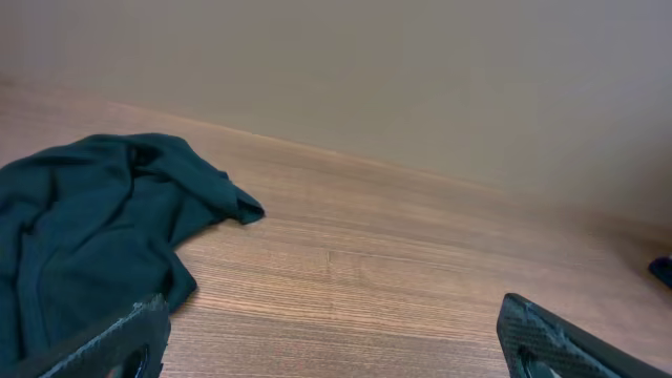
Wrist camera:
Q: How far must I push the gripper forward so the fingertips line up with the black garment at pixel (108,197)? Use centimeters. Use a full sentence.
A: The remaining forward travel before the fingers are even with the black garment at pixel (108,197) is 21.8 cm.
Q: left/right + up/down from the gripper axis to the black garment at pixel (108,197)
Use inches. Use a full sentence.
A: To line the gripper up with the black garment at pixel (108,197) in its own frame, it should move 8.6 in to the left and 3.1 in down.
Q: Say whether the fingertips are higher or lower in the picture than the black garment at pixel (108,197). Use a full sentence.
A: The fingertips are lower in the picture.
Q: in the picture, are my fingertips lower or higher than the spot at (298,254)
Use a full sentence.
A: In the picture, the fingertips appear lower than the spot at (298,254).
